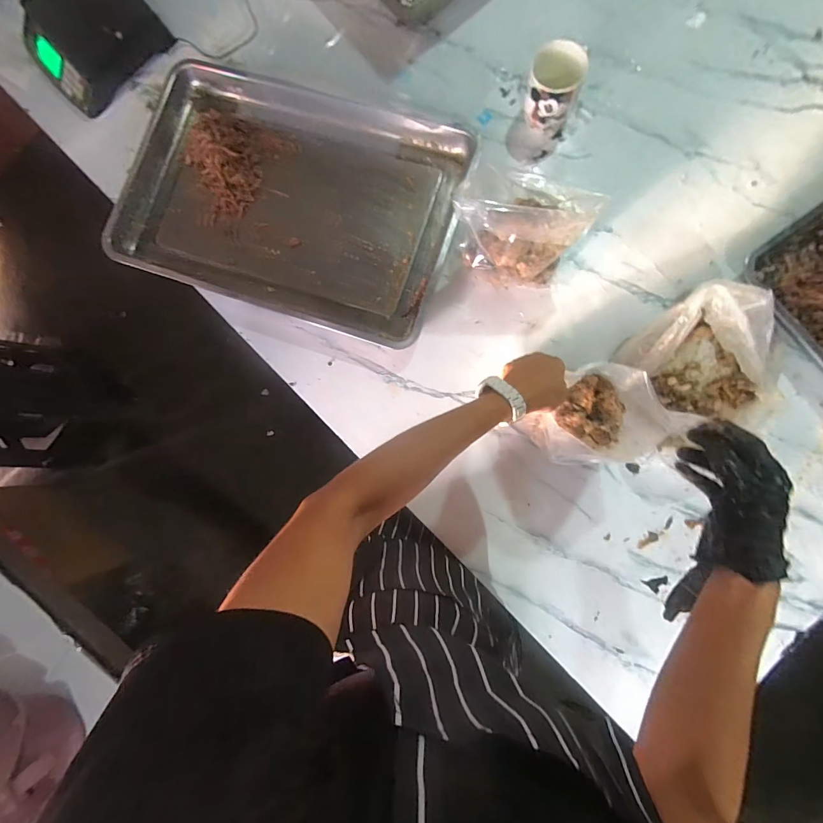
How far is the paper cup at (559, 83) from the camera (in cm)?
61.7
